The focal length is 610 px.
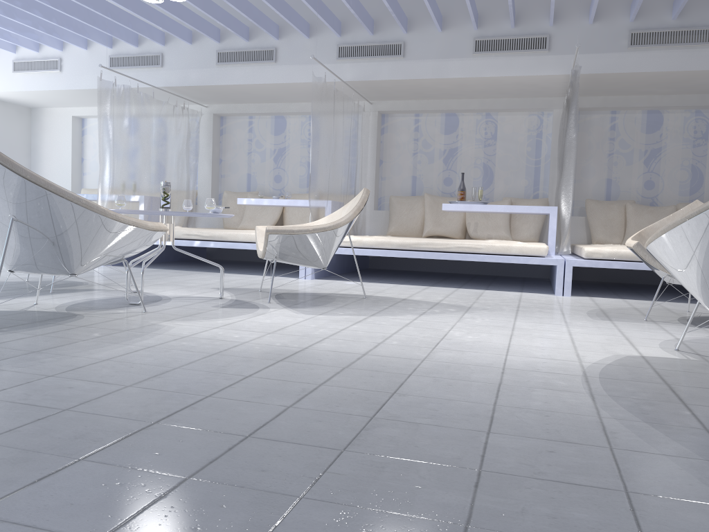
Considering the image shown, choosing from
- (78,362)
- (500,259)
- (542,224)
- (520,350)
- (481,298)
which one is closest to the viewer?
(78,362)

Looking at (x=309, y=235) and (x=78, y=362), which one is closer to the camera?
(x=78, y=362)

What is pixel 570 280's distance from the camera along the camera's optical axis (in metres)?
4.89

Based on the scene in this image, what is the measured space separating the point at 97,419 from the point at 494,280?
5.18 metres

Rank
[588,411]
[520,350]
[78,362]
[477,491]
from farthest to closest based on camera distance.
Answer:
[520,350] > [78,362] > [588,411] > [477,491]

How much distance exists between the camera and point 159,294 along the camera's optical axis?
403 cm

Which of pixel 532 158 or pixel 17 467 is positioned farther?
pixel 532 158

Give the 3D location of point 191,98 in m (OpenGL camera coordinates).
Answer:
(-2.02, 2.08, -7.62)

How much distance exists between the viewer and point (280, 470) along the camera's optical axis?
1.22 m

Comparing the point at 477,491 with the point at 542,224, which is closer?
the point at 477,491

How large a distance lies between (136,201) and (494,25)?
163 inches

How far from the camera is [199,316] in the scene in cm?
313

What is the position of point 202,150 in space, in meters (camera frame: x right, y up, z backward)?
(-1.98, 1.50, -8.01)

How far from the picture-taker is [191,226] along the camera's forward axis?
7.78 m

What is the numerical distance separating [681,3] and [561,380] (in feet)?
14.8

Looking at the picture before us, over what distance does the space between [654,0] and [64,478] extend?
615cm

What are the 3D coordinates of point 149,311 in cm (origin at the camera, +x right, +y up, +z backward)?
(-108, -24, -325)

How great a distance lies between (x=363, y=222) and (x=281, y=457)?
6115mm

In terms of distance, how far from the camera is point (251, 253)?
7888 mm

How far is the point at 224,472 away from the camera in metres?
1.19

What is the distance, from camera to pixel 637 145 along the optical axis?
673 centimetres

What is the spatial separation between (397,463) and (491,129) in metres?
6.41

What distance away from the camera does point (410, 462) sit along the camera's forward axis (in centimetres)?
128
